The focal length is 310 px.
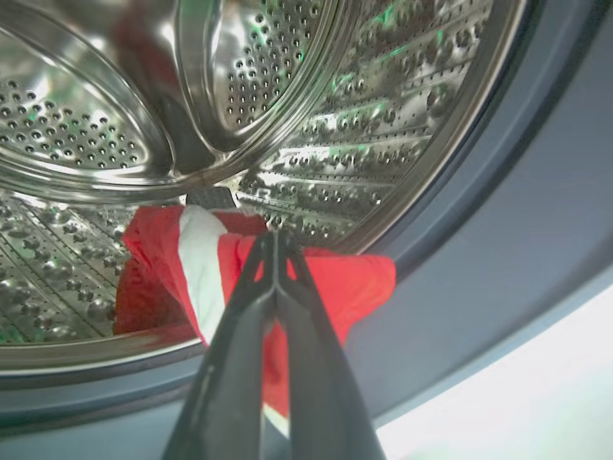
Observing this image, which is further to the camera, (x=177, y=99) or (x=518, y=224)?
(x=177, y=99)

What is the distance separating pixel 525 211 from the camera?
0.15 meters

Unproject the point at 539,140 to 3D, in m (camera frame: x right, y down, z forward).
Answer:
(0.100, -0.039, 0.139)

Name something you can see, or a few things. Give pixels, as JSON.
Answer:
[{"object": "steel drum", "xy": [35, 127]}, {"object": "grey rubber ring", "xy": [514, 243]}]

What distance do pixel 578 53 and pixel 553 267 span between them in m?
0.09

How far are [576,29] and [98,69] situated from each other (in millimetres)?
397

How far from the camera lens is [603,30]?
0.365 feet

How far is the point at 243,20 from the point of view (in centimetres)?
35.0

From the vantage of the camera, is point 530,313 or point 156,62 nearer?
point 530,313

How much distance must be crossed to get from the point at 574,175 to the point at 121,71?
406 millimetres

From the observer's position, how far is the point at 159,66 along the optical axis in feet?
1.13

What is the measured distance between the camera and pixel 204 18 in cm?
33.3

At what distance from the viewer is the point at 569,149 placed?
0.432 feet

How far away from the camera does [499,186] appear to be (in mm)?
154

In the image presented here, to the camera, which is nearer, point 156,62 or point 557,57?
point 557,57

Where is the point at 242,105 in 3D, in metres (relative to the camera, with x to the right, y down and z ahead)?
(-0.085, -0.164, 0.407)

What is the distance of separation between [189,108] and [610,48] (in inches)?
15.36

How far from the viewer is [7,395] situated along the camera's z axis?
0.432 ft
